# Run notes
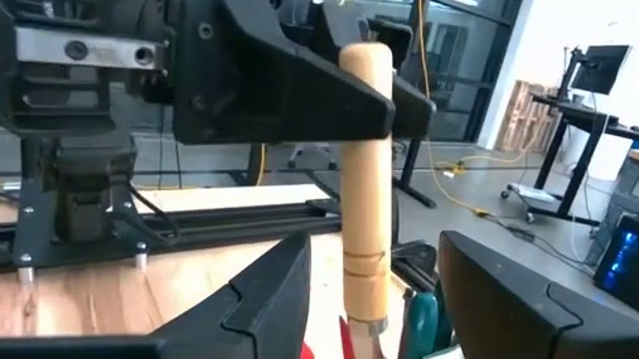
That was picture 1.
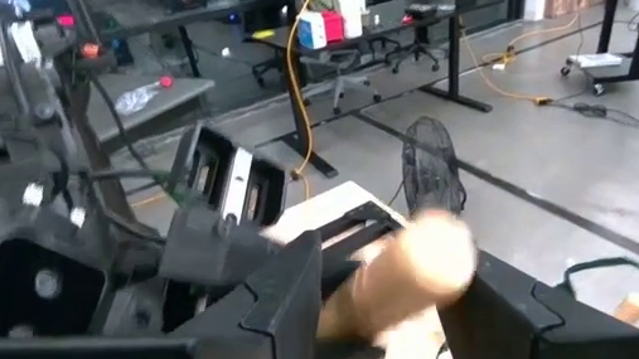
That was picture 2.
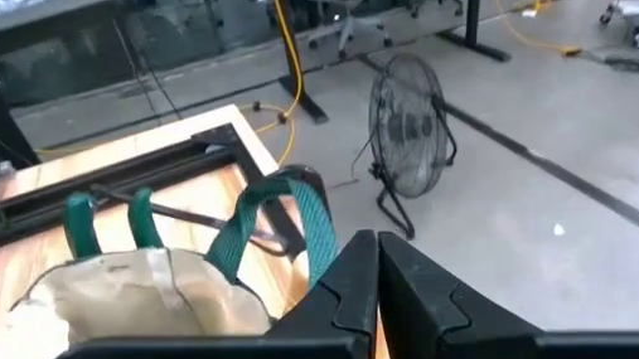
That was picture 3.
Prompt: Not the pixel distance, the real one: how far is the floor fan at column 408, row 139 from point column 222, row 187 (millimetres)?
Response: 1154 mm.

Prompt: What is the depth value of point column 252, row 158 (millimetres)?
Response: 539 mm.

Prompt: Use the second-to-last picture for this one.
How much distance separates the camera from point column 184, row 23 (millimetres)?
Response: 3475 mm.

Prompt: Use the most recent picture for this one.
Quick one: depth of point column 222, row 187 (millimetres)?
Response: 519 mm.

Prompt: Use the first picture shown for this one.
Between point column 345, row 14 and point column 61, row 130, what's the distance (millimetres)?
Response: 122 mm.

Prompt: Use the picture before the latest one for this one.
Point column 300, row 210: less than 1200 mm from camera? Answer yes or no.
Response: Yes.

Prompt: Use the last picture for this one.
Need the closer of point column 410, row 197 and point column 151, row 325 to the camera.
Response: Point column 151, row 325.

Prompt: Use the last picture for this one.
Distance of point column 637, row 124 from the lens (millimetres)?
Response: 1918 mm.

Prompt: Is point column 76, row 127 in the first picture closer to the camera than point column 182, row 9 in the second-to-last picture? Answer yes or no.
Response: Yes.

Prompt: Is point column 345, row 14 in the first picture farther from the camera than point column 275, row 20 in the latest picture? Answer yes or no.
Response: No.

